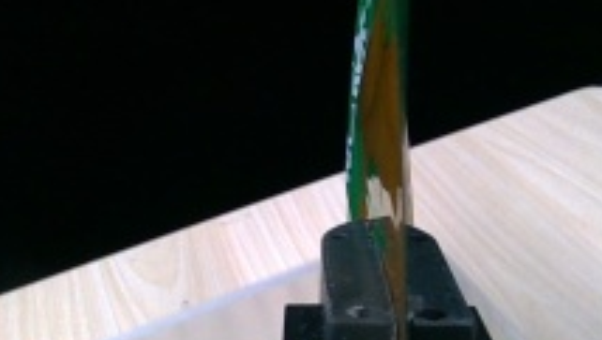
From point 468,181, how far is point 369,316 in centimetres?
33.4

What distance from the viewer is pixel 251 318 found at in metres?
0.224

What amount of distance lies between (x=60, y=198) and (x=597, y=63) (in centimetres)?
102.6

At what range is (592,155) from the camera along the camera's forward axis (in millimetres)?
398

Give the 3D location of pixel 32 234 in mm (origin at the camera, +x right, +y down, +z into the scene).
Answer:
(-370, 90, 843)

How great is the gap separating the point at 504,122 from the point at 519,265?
0.479 feet

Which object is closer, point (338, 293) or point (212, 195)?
point (338, 293)

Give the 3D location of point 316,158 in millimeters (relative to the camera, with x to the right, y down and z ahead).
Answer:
(25, -16, 959)

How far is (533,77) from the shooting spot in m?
1.173

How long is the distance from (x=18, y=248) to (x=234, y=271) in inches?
23.61

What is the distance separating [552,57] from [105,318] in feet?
3.453

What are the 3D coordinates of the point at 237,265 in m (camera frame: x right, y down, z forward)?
(-0.038, 0.058, 0.365)

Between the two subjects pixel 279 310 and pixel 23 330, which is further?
pixel 23 330

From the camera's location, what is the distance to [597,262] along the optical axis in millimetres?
323

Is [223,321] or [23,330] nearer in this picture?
[223,321]

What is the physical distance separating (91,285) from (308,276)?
200 mm

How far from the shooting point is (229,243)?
1.262ft

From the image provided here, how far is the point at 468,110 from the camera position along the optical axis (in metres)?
1.155

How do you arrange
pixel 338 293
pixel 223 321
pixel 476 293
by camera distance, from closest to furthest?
pixel 338 293 → pixel 223 321 → pixel 476 293

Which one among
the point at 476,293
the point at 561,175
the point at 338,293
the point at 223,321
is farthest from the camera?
the point at 561,175

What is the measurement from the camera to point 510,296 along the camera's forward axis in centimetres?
31.4

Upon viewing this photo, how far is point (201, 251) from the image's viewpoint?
383mm

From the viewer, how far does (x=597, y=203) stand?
360mm
